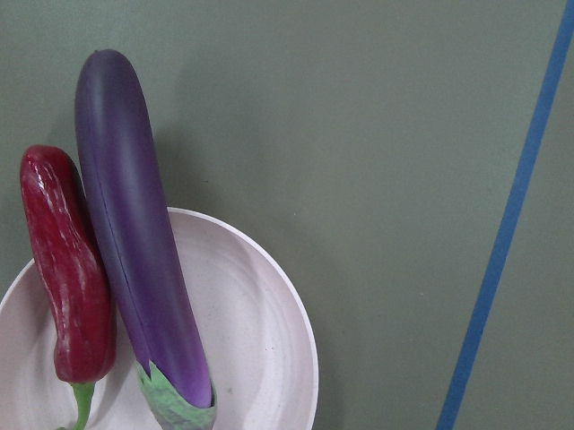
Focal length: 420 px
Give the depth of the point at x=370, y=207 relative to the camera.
0.283 m
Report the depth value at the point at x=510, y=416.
0.264 m
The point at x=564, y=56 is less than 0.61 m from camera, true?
Yes
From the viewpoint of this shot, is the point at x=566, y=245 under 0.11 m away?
No
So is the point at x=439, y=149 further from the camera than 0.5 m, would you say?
No
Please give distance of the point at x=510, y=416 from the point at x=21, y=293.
0.316 m
